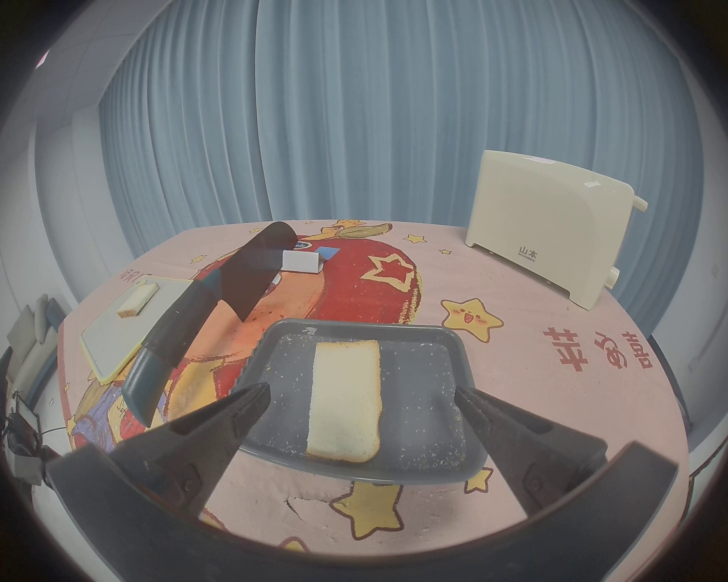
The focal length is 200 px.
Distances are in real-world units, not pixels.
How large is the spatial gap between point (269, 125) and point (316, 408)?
1.134 m

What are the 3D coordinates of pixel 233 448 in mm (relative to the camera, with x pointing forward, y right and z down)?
(58, -53, 64)

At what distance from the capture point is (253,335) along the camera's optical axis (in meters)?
0.164

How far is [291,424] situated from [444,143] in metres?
0.935

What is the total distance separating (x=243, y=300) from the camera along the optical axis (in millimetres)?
175

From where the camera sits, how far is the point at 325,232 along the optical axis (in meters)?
0.379

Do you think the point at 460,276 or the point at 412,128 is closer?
the point at 460,276

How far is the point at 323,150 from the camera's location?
2.583 ft

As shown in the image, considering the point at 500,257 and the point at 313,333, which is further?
the point at 500,257

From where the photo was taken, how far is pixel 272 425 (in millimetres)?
97

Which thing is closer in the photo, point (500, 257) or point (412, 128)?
point (500, 257)

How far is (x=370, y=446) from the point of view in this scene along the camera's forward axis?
84mm

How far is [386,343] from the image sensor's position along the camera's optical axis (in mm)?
148

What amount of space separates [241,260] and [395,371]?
0.540 ft

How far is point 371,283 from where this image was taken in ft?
0.743

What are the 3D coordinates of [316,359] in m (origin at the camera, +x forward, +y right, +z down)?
(0.132, -0.033, 0.048)

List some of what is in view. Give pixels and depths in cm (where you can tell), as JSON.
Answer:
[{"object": "knife", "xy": [189, 319], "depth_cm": 10.6}, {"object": "grey tray", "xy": [428, 342], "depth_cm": 14.7}, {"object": "toaster", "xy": [549, 221]}]

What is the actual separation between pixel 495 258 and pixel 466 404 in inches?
10.48
